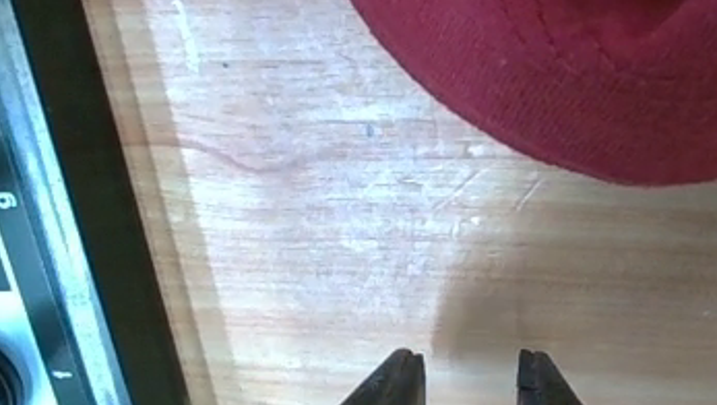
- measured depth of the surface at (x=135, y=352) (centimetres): 17
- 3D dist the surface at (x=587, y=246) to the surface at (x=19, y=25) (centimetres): 9
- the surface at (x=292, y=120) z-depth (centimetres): 15
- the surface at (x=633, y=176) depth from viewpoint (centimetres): 10
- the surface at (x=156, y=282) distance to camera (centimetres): 17
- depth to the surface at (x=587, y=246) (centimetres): 14
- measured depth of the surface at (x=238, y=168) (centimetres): 16
